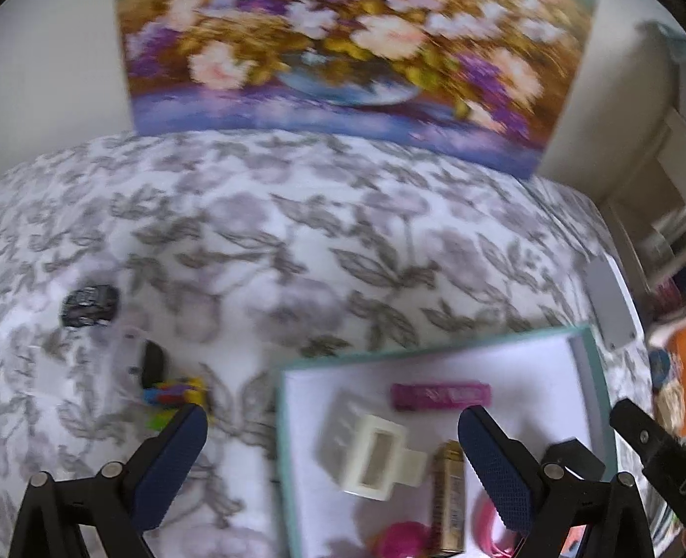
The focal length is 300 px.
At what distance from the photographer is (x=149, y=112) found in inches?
12.61

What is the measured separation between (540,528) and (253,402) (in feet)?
0.624

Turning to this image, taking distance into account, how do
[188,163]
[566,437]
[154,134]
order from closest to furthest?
[566,437] → [188,163] → [154,134]

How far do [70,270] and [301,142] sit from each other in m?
0.300

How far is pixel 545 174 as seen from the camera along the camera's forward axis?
420mm

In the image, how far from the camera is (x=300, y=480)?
165 millimetres

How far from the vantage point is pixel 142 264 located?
0.778ft

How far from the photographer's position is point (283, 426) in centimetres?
16.2

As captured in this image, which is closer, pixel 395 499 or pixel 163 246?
pixel 395 499

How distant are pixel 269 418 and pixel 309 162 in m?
0.266

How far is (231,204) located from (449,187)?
24.0 centimetres

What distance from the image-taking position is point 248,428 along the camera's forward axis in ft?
0.596

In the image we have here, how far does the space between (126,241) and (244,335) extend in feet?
0.540

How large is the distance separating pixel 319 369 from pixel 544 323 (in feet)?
0.747

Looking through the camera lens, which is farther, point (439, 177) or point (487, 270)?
point (439, 177)

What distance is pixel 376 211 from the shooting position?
288mm

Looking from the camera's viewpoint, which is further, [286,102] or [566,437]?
[286,102]

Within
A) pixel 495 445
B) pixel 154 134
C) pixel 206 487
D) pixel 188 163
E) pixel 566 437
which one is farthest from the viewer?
pixel 154 134

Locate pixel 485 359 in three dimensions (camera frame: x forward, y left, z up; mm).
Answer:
(223, -118, -63)

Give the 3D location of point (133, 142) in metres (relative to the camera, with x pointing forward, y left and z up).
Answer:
(0.341, 0.306, 0.216)

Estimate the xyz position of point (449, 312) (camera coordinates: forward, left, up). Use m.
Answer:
(0.246, -0.090, -0.027)

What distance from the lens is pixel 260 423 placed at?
0.606 feet

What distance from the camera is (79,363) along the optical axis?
0.182 meters
